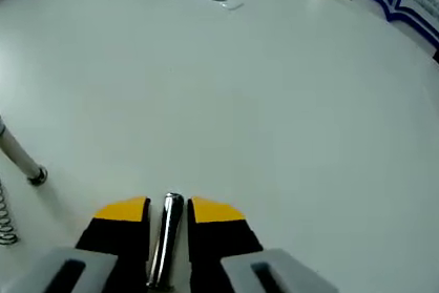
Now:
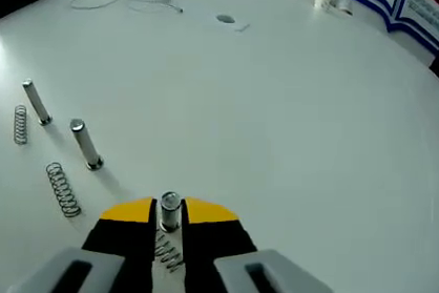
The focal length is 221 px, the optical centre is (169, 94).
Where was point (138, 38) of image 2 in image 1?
[111, 19]
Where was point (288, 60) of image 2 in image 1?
[290, 42]
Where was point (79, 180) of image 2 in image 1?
[19, 195]
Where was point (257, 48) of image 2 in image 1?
[254, 29]
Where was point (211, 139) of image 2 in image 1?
[192, 144]
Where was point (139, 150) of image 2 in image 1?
[92, 160]
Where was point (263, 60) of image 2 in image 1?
[260, 41]
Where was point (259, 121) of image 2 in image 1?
[259, 118]
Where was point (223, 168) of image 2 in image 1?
[206, 187]
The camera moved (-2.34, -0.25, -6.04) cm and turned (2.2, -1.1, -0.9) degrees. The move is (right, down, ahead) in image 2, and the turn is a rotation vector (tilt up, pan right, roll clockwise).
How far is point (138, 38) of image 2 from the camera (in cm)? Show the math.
Match in image 1: (111, 19)
Lens distortion: too large to triangulate
Depth: about 36.6 cm
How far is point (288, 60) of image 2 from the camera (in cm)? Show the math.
Match in image 1: (290, 42)
Lens distortion: too large to triangulate
Depth: about 32.9 cm
